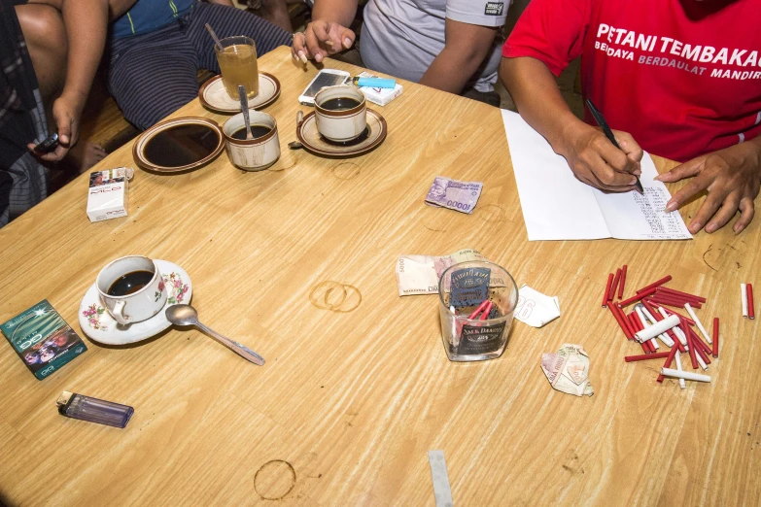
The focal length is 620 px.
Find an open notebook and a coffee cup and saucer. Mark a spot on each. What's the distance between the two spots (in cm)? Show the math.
Open notebook: at (580, 199), depth: about 80.7 cm
Coffee cup and saucer: at (132, 299), depth: about 64.3 cm
Offset across the image: about 53.0 cm
Depth offset = 80.7 - 64.3 = 16.4 cm
Straight-line distance = sqrt(offset across the image^2 + depth offset^2) = sqrt(53.0^2 + 16.4^2) = 55.5 cm
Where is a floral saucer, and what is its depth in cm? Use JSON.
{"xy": [135, 330], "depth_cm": 66.0}
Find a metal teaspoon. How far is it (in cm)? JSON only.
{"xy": [193, 320], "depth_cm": 66.5}
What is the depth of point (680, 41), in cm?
87.9
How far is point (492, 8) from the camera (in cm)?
108.6
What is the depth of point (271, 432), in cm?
59.4
